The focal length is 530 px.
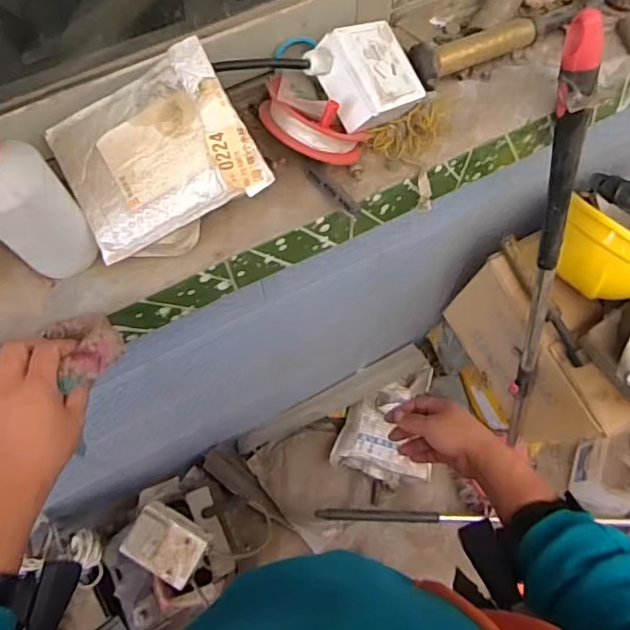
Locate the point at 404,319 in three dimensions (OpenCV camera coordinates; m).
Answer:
(0.211, 0.010, 1.240)

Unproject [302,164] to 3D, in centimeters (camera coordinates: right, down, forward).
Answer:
(-1.3, -16.0, 55.9)

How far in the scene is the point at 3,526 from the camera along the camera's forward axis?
15.26 inches

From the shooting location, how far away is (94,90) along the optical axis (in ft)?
1.646

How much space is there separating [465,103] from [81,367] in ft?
1.608

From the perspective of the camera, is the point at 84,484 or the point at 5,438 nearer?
the point at 5,438

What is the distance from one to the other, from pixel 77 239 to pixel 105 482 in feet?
2.592

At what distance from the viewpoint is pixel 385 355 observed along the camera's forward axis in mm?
1357

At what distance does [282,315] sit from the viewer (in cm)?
88.2

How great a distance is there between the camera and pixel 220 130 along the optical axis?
475 mm

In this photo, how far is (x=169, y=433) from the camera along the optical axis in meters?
1.085

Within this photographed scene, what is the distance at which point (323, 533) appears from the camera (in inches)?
50.58

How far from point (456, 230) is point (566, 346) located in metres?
0.271

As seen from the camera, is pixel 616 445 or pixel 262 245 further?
pixel 616 445

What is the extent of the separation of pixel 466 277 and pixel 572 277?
0.858 ft

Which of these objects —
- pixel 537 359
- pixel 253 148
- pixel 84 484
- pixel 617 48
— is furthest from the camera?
pixel 84 484

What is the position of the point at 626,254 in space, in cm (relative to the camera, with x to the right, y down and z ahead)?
(47.3, -9.2, 79.8)

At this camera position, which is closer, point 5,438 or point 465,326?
point 5,438

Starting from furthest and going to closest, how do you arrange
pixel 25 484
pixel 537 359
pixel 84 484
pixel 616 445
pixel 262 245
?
pixel 616 445 → pixel 84 484 → pixel 537 359 → pixel 262 245 → pixel 25 484

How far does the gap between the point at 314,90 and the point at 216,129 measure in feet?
0.379

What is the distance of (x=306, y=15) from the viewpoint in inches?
21.56

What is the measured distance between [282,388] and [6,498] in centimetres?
84.0

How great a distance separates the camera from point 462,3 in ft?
2.071
